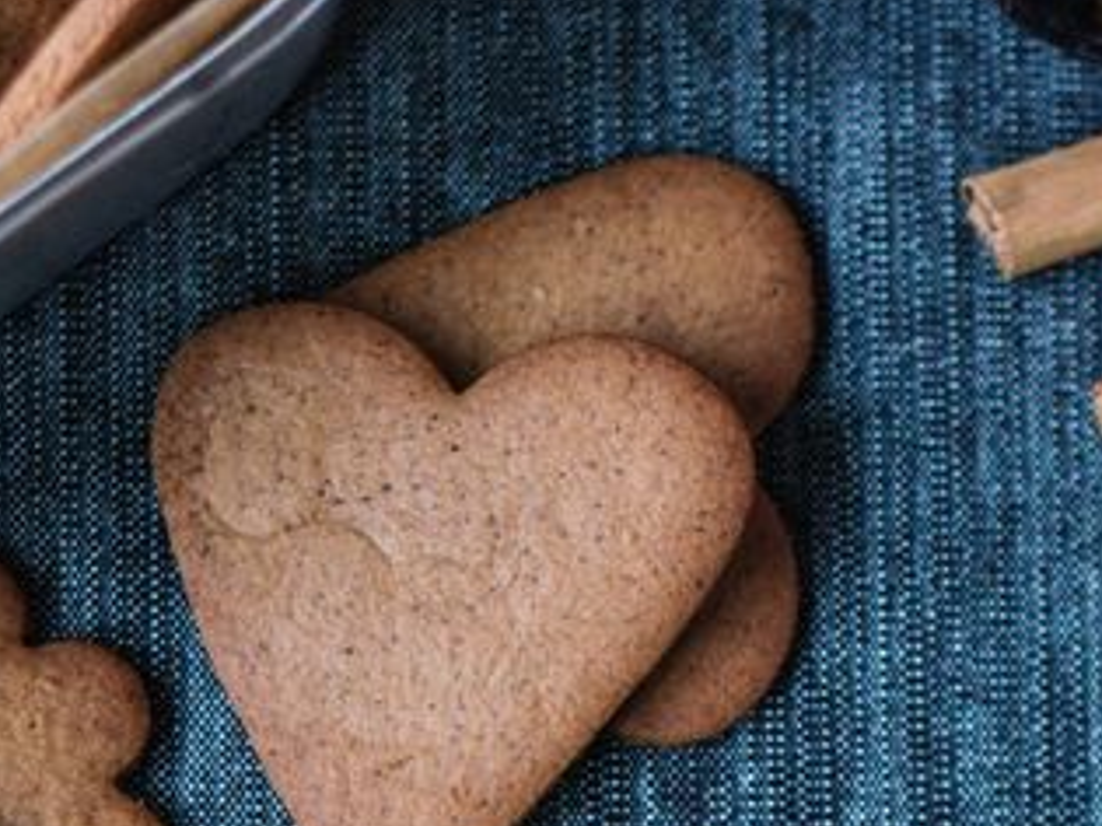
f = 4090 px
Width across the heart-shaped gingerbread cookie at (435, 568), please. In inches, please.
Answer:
Best guess: 2.7 inches.
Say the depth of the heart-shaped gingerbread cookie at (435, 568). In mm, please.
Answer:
That's 504 millimetres.
